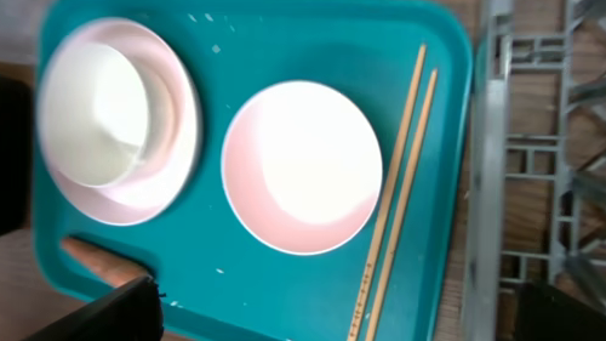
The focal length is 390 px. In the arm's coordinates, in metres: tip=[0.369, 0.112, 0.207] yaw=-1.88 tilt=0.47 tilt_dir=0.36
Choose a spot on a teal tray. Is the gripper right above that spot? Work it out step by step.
Teal tray: pixel (266, 310)
Where the gripper would land: (421, 184)
Error right in the image ~ -0.131 m
Error up in the image ~ -0.116 m
Image right, in the arm's axes = (cos(yaw), sin(yaw)) = (cos(-1.88), sin(-1.88)) = (-0.304, -0.953)
Image up, in the arm's axes = (-sin(yaw), cos(yaw)) = (0.953, -0.304)
Move = error right * image right + error up * image up = -0.131 * (-0.304, -0.953) + (-0.116) * (0.953, -0.304) = (-0.071, 0.160) m
Target = tip + move = (0.369, 0.112) + (-0.071, 0.160) = (0.298, 0.272) m
Length of the move = sqrt((-0.071)**2 + 0.160**2) = 0.175 m
Lined up (within 0.02 m)? 0.175 >= 0.02, so no
